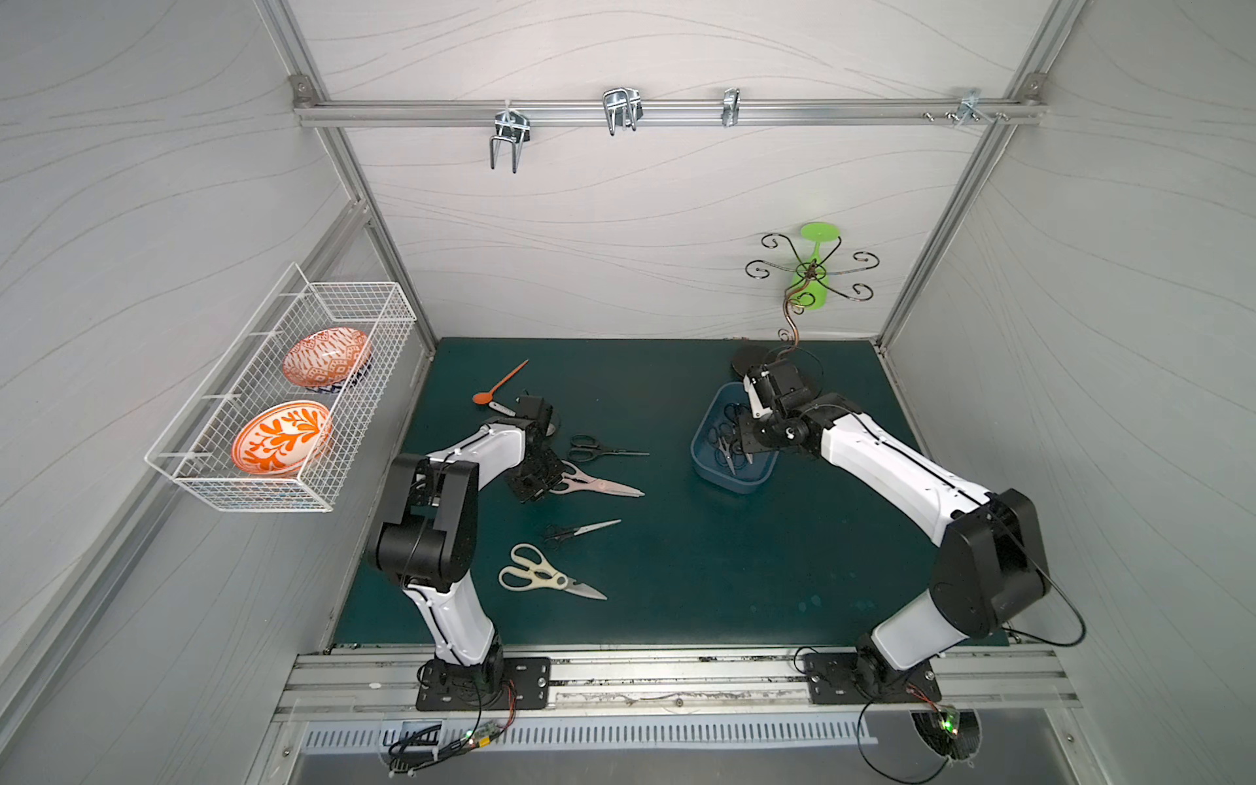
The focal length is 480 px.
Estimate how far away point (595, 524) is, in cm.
92.1
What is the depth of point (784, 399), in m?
0.68
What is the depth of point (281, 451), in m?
0.64
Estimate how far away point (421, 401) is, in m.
1.11
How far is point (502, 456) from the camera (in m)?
0.65
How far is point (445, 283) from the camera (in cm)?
111.9
